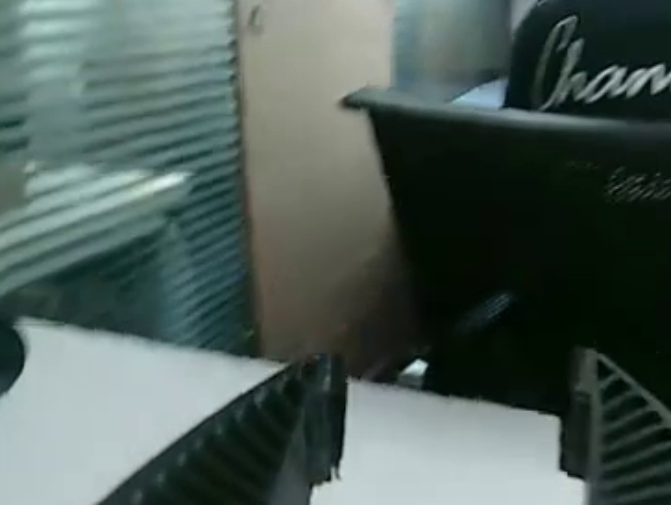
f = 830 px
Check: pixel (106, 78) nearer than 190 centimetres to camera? yes
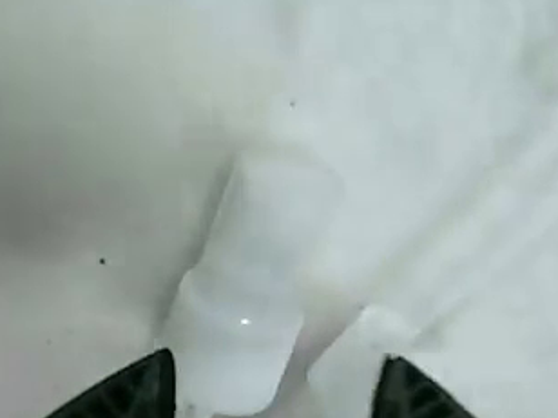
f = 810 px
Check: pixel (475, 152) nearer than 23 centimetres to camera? yes
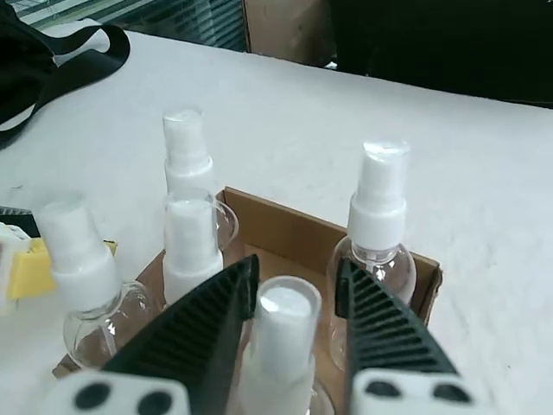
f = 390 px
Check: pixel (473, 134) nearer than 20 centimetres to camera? no
